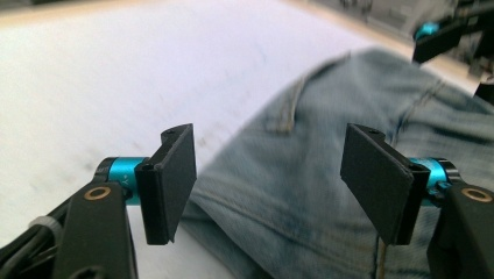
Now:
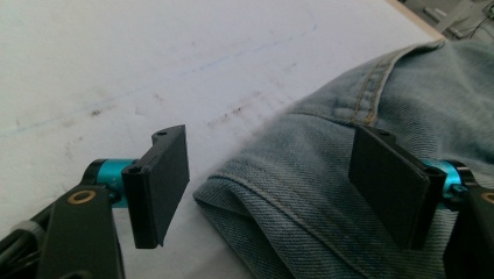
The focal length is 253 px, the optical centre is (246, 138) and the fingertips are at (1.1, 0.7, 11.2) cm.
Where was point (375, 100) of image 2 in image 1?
[292, 111]
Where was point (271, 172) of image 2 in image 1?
[228, 183]
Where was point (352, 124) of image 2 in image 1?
[277, 132]
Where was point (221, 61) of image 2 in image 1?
[185, 105]
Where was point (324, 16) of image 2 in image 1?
[271, 48]
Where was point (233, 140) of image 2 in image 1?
[200, 164]
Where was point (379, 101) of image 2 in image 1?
[294, 111]
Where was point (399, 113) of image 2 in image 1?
[309, 119]
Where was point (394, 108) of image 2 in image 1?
[306, 115]
